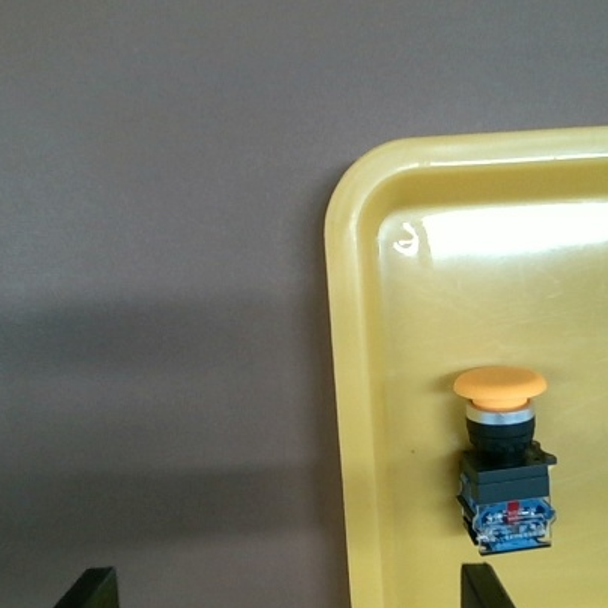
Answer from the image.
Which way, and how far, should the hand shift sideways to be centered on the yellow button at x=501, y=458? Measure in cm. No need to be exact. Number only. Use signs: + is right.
+9
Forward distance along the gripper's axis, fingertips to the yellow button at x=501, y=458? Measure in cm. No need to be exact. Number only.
9
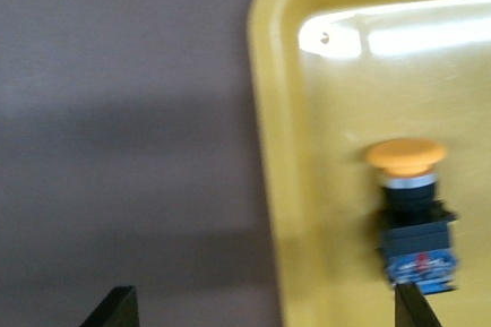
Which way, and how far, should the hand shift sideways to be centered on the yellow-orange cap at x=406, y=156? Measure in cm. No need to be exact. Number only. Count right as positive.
+7
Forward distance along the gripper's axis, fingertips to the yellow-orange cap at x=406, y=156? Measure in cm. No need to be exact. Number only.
6
